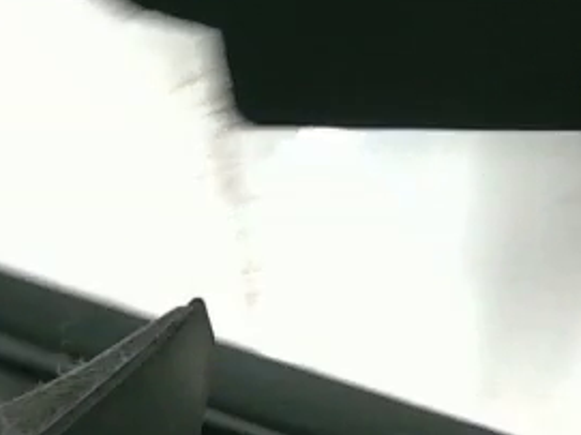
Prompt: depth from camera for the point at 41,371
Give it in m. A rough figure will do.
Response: 0.30 m

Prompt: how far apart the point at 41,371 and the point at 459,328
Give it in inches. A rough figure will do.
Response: 6 in

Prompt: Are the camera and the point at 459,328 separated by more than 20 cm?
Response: yes

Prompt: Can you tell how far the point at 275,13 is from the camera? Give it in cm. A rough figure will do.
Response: 25 cm

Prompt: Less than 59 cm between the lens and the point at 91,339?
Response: yes

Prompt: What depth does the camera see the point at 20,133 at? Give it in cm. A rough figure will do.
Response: 29 cm

